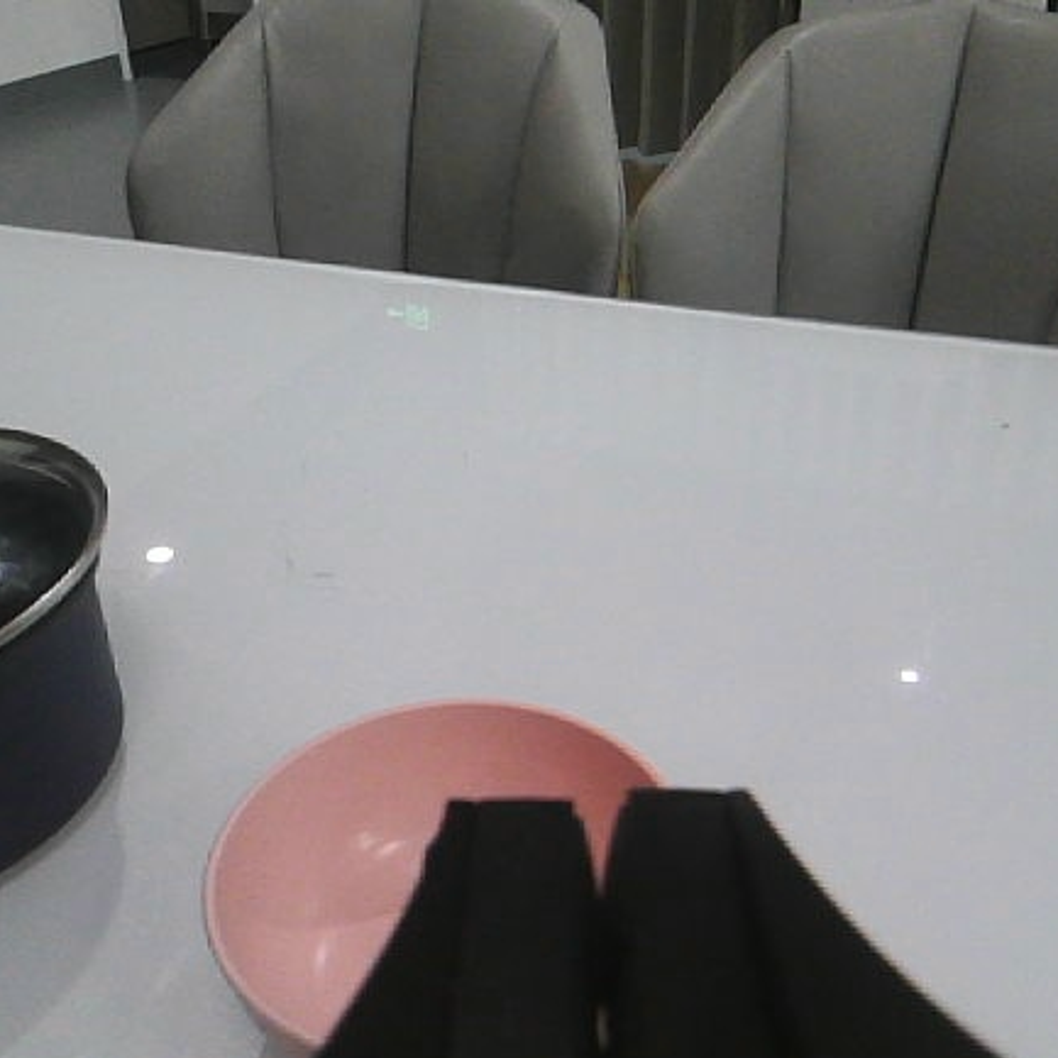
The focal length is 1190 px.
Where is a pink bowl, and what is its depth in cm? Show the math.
Pixel: (316, 861)
Endpoints: (216, 955), (585, 724)
Span in pixels = √((585 - 216)² + (955 - 724)²) = 435 px
Actual span ≈ 13.1 cm
Distance from the camera = focal length · actual span / span in pixels = 1190 · 13.1 / 435 = 35.8 cm
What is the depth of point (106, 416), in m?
0.700
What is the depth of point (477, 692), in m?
0.487
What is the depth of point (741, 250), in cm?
102.7
